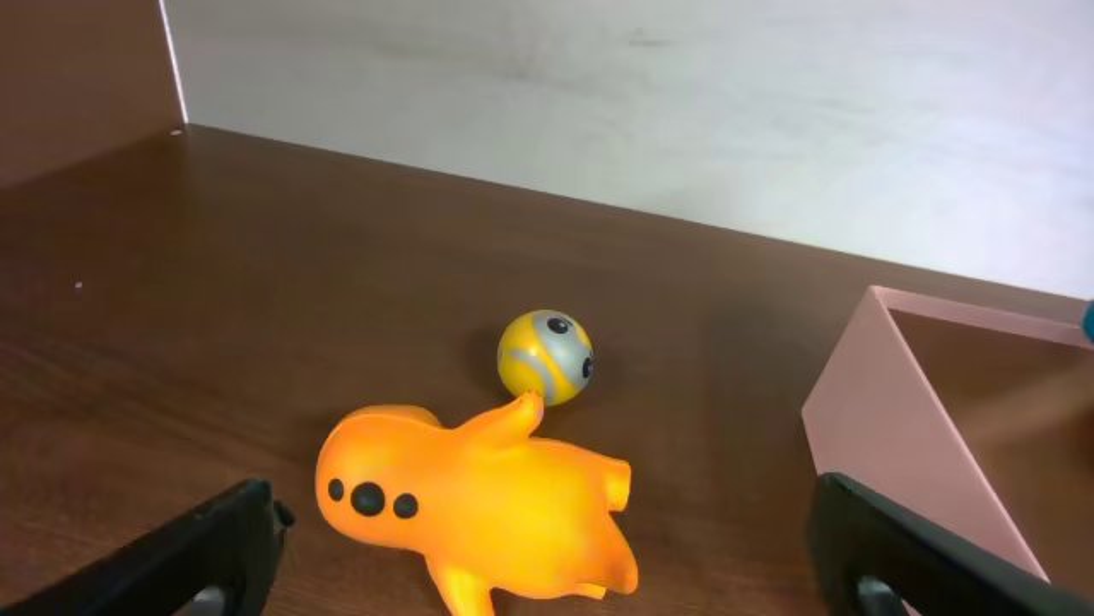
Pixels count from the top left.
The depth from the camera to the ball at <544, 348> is 31 centimetres.
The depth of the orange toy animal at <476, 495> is 21 centimetres.
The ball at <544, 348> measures 5 centimetres across.
